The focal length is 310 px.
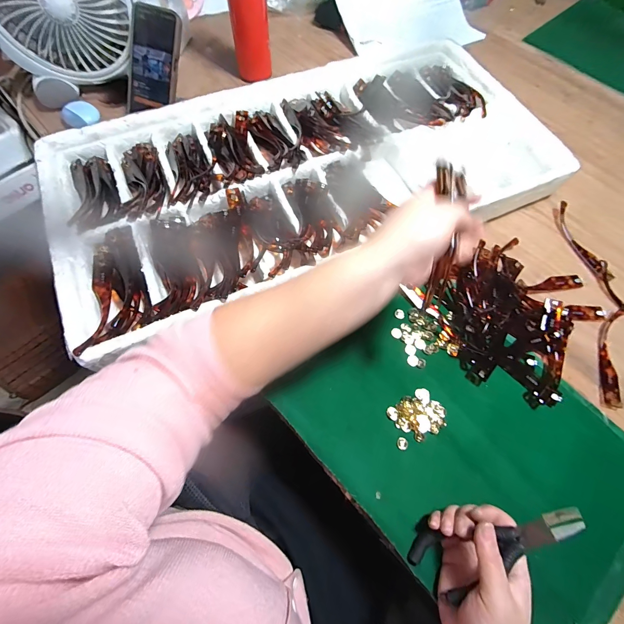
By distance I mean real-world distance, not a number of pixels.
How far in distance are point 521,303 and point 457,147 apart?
264mm

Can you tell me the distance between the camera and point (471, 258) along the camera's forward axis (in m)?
0.444

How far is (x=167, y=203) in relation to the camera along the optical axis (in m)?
0.414

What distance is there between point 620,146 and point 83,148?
3.029 feet

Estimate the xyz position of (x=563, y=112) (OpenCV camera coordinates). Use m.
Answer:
(0.507, -0.403, 0.619)

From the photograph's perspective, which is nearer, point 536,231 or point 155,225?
point 155,225

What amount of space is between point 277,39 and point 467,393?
33.13 inches

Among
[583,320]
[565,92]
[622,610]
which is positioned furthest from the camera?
[565,92]

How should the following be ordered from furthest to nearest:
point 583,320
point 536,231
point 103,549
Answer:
point 536,231, point 583,320, point 103,549

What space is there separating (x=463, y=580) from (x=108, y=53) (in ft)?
2.902

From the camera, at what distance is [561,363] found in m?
0.388

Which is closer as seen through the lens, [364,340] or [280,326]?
[280,326]

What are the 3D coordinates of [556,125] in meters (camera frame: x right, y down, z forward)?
(0.488, -0.373, 0.613)

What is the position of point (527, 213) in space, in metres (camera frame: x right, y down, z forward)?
(0.347, -0.158, 0.497)

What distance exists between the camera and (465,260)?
0.444 meters

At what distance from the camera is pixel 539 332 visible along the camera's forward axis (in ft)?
1.313

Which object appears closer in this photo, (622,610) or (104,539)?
(104,539)

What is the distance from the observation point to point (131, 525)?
6.59 inches

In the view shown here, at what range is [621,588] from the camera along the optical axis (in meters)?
0.316

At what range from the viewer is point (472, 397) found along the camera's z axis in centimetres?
38.2

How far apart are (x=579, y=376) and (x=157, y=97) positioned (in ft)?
2.411

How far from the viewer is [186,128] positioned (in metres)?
0.486

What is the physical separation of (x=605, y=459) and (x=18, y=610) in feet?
1.660
